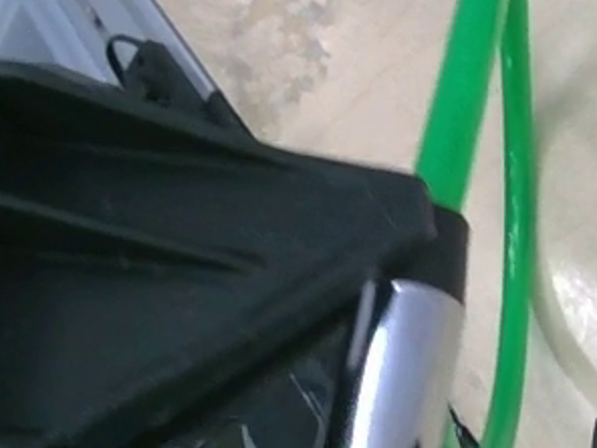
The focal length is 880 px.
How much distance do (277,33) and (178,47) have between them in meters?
0.085

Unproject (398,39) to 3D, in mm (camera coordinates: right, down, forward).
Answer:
(51, -92, 444)

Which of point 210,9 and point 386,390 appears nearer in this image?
point 386,390

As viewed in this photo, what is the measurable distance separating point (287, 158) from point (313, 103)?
327mm

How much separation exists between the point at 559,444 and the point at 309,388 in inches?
5.69

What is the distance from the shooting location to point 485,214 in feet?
1.299

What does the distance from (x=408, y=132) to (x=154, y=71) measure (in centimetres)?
20.0

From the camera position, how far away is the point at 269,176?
16.1cm

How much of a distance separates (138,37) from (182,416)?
1.584 feet

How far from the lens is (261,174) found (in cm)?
16.1

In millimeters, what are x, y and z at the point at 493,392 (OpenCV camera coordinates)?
(81, 70, 352)

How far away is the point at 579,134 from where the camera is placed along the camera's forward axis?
0.366m

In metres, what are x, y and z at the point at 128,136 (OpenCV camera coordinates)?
(-0.028, -0.015, 0.157)

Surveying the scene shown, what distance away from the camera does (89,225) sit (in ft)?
0.470

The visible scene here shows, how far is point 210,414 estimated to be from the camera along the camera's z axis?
0.149 m

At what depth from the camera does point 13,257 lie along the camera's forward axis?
0.147 metres

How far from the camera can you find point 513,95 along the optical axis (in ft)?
1.224

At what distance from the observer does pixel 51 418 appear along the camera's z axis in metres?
0.134

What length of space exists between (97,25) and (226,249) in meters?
0.513
